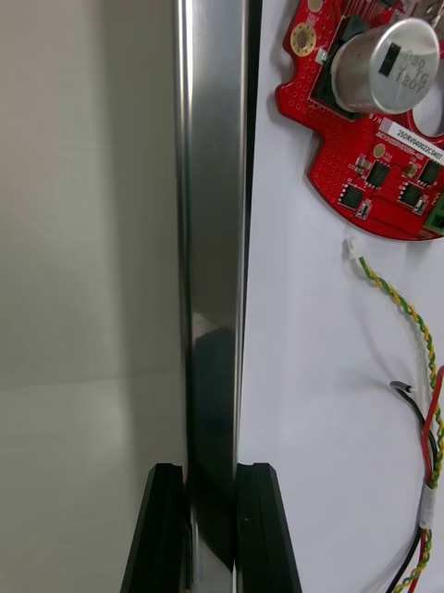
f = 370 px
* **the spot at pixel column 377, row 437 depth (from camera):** 164 millimeters
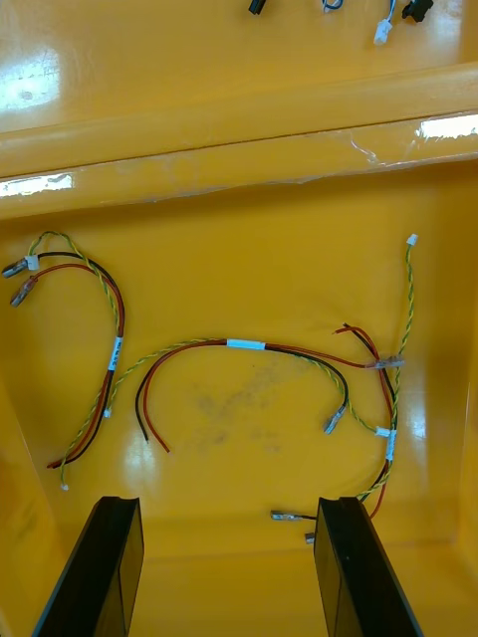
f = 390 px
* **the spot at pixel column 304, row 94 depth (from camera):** 138 millimeters
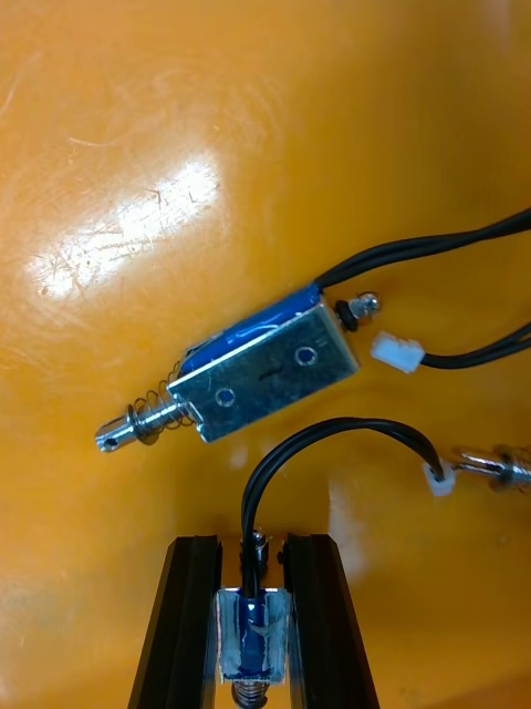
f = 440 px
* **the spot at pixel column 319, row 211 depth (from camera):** 78 millimeters
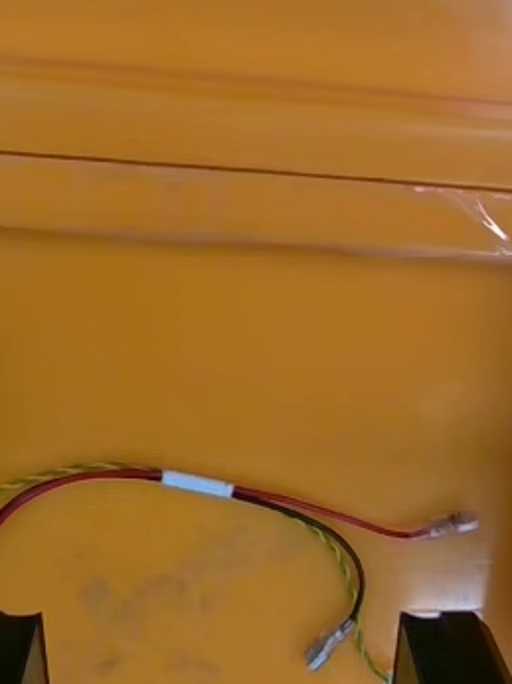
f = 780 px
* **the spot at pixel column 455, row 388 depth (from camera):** 259 millimeters
